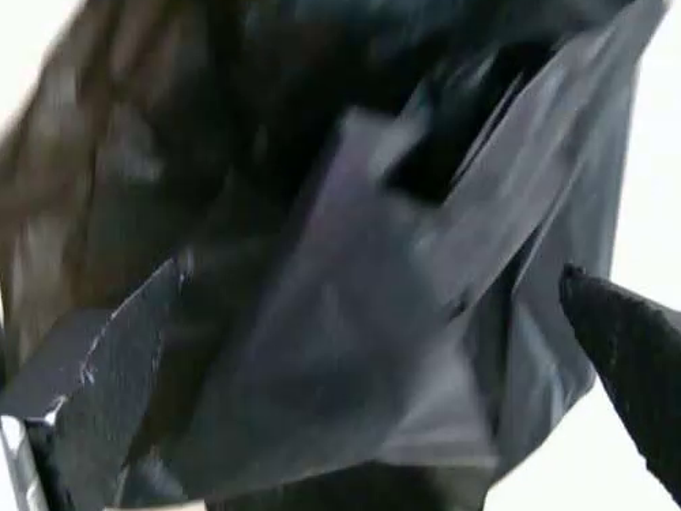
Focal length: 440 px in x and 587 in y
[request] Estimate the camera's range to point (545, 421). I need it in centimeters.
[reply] 29.4 cm.
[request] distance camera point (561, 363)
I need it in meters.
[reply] 0.281 m.
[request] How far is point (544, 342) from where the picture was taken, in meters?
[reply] 0.280 m.
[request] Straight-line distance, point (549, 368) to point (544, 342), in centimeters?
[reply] 1.4 cm.
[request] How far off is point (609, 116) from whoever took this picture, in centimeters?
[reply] 26.5 cm.
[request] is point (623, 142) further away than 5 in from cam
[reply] Yes.
